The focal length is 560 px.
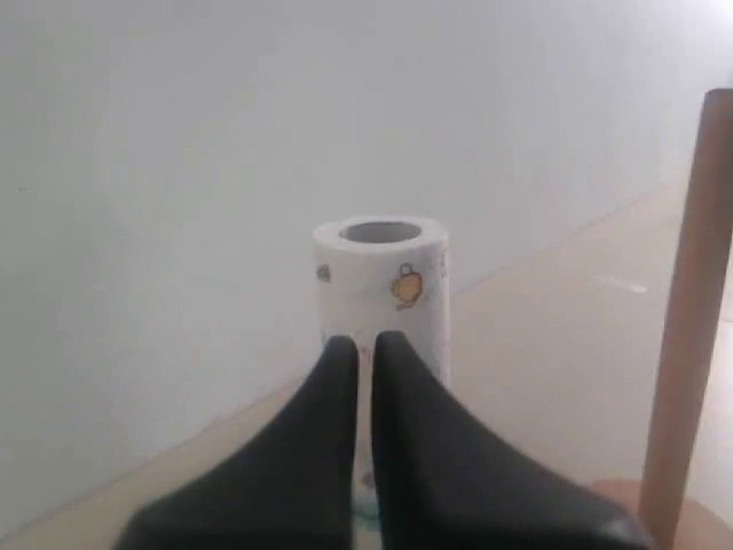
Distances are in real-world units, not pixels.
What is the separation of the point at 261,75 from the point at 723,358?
1.958 ft

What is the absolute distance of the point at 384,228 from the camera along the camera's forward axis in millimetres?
359

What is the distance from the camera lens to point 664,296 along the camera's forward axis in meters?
0.847

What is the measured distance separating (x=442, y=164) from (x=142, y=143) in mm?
410

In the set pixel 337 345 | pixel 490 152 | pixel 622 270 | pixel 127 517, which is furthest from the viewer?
pixel 622 270

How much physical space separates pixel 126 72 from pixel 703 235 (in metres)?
0.383

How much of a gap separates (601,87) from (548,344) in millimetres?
577

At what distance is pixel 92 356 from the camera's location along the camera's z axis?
0.441 meters

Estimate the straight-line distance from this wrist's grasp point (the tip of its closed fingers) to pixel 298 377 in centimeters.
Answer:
51.3

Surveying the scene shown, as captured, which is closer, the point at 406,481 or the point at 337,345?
the point at 406,481

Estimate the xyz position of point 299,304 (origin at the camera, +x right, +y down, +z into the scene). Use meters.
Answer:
(-0.069, 0.058, 0.595)

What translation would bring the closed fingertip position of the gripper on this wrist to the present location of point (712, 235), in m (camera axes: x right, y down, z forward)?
(0.168, -0.039, 0.158)

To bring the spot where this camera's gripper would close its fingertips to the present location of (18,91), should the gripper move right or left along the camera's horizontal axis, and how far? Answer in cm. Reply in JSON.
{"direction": "left", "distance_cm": 22.3}

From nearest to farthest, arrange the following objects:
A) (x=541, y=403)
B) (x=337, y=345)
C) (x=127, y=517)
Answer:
(x=337, y=345), (x=127, y=517), (x=541, y=403)

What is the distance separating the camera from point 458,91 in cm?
72.8

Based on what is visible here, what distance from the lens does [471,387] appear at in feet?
2.041

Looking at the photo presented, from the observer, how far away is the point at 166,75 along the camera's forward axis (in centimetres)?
43.3

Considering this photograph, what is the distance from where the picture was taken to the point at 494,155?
829 mm

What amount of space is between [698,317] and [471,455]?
0.270 m

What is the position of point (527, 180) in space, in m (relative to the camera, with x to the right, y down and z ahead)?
(0.267, -0.113, 0.927)

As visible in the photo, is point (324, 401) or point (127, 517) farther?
point (127, 517)

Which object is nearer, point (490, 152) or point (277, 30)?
point (277, 30)

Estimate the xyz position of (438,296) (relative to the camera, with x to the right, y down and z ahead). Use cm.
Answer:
(4.3, 2.7, 32.5)

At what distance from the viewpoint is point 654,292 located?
862 millimetres

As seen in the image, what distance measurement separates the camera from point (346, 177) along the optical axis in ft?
2.000

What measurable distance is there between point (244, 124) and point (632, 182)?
1.055 m

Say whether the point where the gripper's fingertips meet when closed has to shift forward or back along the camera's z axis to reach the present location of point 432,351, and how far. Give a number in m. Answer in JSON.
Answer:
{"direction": "forward", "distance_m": 0.212}
